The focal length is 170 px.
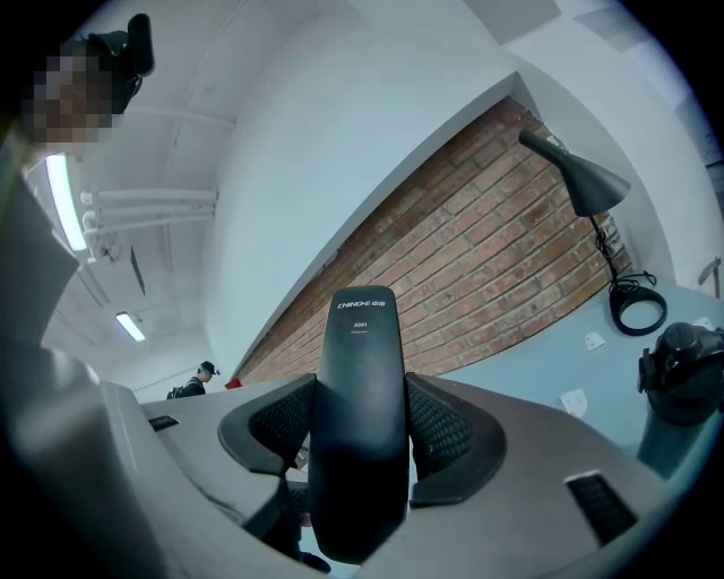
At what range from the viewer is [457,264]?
517 mm

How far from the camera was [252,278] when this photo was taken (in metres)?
1.005

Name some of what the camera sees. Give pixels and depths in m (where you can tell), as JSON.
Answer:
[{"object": "handset", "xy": [360, 430], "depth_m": 0.074}, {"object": "strip light", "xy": [62, 204]}]

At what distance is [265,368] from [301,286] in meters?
1.353

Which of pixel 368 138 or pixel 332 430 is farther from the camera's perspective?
pixel 368 138

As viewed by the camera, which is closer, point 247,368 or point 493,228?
point 493,228

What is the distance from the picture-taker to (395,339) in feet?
0.327

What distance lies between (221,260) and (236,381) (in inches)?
57.76

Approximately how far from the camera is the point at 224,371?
2.673m

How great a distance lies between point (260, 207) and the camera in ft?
2.691

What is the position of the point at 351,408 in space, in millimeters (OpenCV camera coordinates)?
(-5, 64, 80)

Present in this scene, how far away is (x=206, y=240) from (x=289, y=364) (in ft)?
5.914

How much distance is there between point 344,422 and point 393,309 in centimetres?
7.2

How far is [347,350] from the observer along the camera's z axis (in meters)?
0.097

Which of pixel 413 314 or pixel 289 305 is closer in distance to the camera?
pixel 413 314

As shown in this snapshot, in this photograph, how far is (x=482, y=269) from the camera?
0.477 m

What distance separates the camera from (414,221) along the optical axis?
562 mm

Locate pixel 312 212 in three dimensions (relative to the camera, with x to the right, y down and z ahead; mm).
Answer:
(-189, -300, 618)
